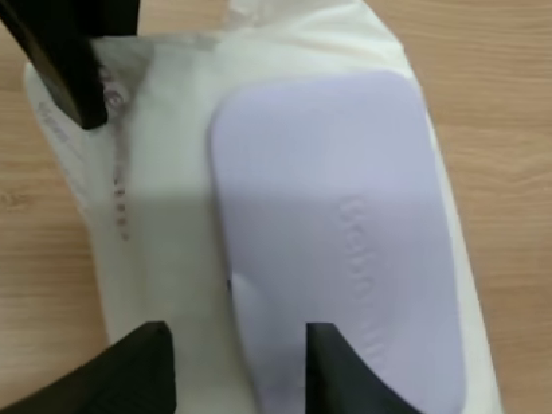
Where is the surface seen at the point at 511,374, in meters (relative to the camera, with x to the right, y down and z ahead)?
(0.118, 0.084, 0.257)

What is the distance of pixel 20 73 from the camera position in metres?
0.204

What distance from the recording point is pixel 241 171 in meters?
0.127

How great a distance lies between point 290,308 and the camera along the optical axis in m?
0.129

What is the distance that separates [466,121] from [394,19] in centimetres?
6.7

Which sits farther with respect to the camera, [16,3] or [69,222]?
[69,222]

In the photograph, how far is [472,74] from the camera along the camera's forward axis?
11.10 inches

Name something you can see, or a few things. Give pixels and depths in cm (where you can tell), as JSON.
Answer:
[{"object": "wrapper", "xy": [157, 153], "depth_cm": 12.8}, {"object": "lid", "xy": [337, 233]}]

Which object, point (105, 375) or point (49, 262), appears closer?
point (105, 375)

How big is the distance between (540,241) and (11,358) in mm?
255

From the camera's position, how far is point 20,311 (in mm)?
184

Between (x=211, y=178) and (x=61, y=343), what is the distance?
0.326 feet

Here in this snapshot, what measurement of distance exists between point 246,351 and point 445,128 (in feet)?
0.619

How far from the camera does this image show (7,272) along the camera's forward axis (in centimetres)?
18.5

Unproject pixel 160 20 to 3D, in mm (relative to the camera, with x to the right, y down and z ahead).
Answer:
(-51, -83, 233)

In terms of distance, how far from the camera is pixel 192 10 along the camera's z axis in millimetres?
240

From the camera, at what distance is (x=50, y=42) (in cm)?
11.4

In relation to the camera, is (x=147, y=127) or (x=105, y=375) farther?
(x=147, y=127)
